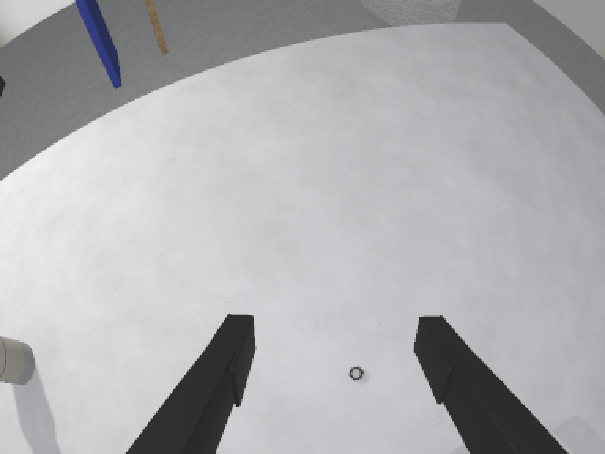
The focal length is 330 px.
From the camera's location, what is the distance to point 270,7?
6.669 ft

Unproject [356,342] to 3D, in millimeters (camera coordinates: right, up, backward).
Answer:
(41, -88, -234)

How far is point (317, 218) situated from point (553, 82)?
0.528 meters

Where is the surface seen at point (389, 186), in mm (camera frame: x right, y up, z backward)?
(82, 39, -299)

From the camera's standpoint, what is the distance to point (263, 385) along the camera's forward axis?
218 mm

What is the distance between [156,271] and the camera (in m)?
0.258

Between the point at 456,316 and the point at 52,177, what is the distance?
0.456m

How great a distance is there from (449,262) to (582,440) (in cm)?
23.6

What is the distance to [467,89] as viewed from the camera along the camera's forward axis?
1.250 feet

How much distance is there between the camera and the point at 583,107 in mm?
402

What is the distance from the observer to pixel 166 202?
0.290m

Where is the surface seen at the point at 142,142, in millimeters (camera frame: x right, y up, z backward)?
(-178, 97, -326)

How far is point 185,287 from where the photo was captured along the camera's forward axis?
0.252m

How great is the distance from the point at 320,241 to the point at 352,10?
2.416 m

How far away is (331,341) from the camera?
0.769ft

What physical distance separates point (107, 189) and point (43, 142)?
1816 mm

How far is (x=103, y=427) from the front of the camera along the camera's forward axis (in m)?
0.195

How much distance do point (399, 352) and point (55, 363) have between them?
0.301 metres
